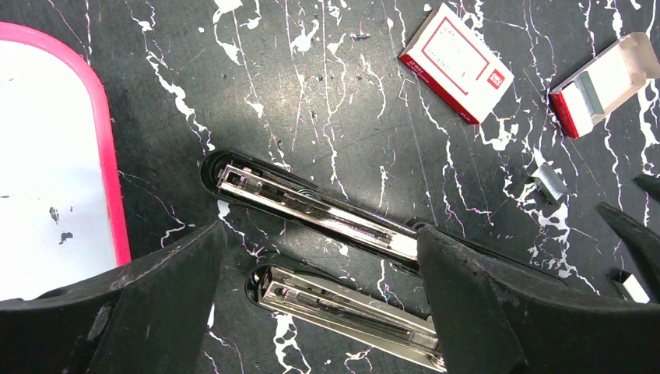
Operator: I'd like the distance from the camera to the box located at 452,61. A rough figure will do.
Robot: It's about 0.21 m away.
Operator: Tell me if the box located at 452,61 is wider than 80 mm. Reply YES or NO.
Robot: NO
